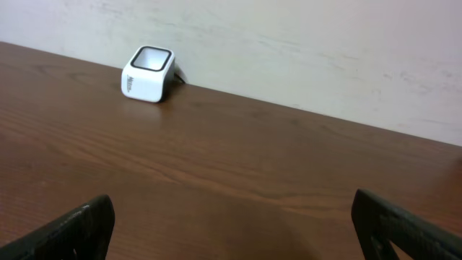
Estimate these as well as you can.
Looking at the gripper, is the small white scanner off to its left or its right? left
In the direction the gripper is pointing, how far off is the small white scanner? Give it in centimetres. 41.3
